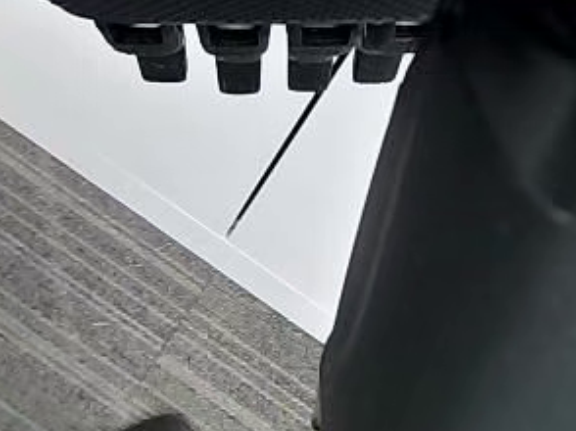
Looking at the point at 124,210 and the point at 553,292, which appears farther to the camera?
the point at 124,210

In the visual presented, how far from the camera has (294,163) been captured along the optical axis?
37.8 centimetres

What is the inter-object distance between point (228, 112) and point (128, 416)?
1.207 feet

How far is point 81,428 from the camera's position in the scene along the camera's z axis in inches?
22.83

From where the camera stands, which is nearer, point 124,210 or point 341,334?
point 341,334

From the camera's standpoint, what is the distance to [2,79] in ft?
1.780

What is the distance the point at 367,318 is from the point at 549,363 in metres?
0.016

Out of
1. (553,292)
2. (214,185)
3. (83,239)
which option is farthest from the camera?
(83,239)

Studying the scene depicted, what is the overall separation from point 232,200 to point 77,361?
0.255m

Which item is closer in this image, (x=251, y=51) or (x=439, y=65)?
(x=439, y=65)

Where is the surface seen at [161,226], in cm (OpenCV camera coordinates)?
(-13.9, 1.1, 64.4)

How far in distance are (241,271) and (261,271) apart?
0.125ft

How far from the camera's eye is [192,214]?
0.566m

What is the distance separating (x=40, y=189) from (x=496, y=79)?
660mm

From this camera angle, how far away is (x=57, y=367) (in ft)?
1.934

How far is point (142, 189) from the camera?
23.02 inches

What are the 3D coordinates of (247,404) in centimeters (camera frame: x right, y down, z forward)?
(-4.2, 19.8, 62.4)

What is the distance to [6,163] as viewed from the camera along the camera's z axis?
63.4 cm

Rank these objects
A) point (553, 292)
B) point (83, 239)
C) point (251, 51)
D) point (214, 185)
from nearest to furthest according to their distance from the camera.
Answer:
point (553, 292) → point (251, 51) → point (214, 185) → point (83, 239)

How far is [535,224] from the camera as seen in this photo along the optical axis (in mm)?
41

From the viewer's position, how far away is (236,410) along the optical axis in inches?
24.41

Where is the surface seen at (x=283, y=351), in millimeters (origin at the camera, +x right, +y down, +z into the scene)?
(-5, 149, 651)

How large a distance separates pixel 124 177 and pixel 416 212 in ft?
1.848
